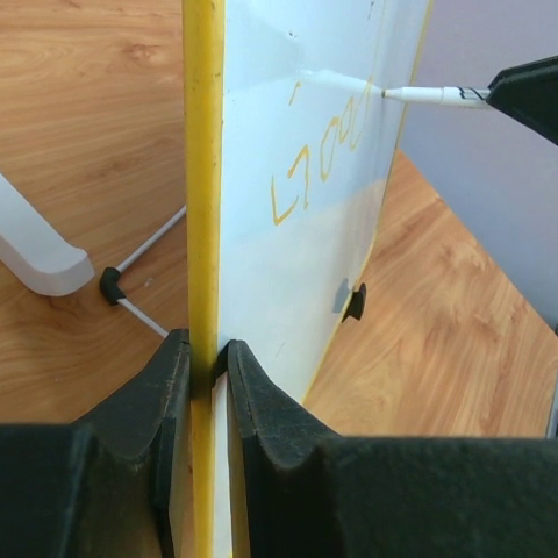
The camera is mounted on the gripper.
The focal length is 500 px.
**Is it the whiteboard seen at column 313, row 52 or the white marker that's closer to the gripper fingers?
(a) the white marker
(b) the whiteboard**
b

